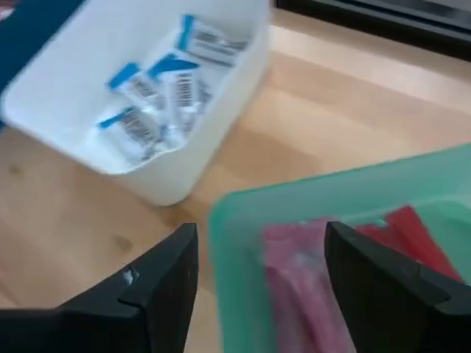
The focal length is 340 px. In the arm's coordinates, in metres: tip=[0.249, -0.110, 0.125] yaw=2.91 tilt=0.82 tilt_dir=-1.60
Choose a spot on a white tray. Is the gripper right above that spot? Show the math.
White tray: at (148, 164)
Spot straight below the gripper: (294, 289)
Offset right in the image ≈ -0.081 m
Offset up in the image ≈ 0.069 m
Image right, in the arm's axes = (cos(yaw), sin(yaw)) = (cos(2.91), sin(2.91)) = (-0.973, 0.230)
Image up, in the arm's axes = (-sin(yaw), cos(yaw)) = (-0.230, -0.973)
Move = offset right · image right + offset up · image up = -0.081 · (-0.973, 0.230) + 0.069 · (-0.230, -0.973) = (0.063, -0.086) m
Goal = tip + move = (0.249, -0.110) + (0.063, -0.086) = (0.312, -0.196) m
Length of the move = √(0.063² + (-0.086)²) = 0.107 m
Lined up (within 0.02 m)? 0.107 ≥ 0.02, so no
